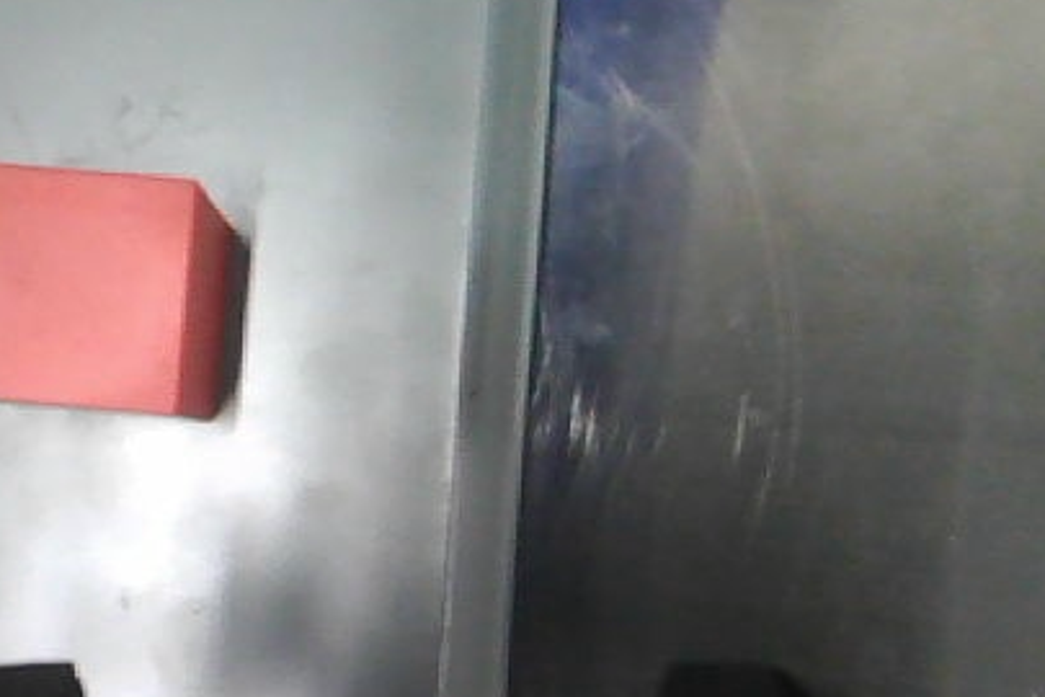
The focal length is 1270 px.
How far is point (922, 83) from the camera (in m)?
0.224
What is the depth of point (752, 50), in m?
0.226
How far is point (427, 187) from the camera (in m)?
0.225
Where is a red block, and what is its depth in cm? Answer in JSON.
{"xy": [86, 300], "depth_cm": 18.8}
